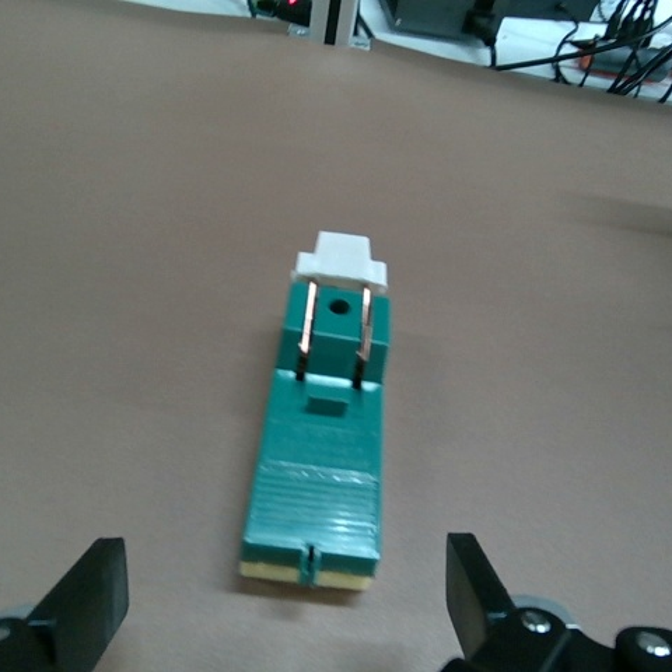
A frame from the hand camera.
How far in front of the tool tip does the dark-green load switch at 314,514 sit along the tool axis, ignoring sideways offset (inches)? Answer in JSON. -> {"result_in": 0.2}
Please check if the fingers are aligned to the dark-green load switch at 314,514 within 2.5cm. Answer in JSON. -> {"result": true}
